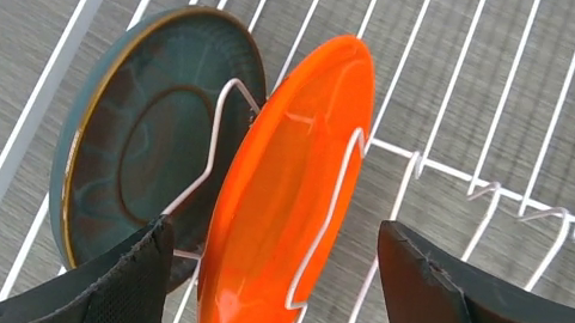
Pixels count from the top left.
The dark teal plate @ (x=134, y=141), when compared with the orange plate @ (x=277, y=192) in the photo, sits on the left.
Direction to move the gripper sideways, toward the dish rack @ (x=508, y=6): right.
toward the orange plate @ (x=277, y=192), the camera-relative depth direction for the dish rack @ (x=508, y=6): closer
